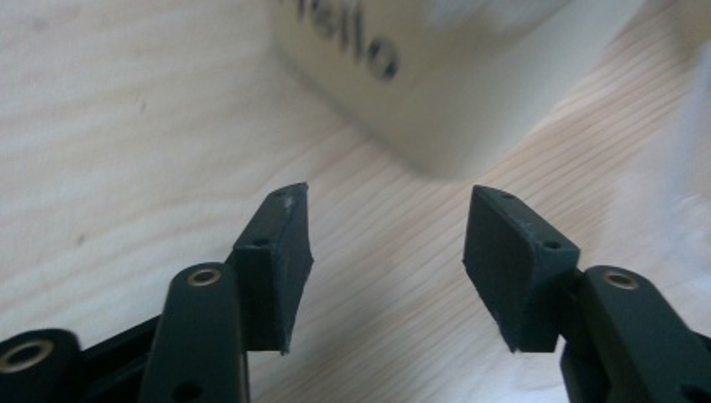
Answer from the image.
### What distance separates the spot at pixel <225, 47> from the spot at pixel <42, 20>?
(a) 103 millimeters (b) 61 millimeters
a

### distance from camera to the spot at pixel <42, 20>?
(a) 812 millimeters (b) 405 millimeters (c) 202 millimeters
c

### Quick one: depth of the spot at pixel <14, 151>?
(a) 73 millimeters (b) 161 millimeters
b

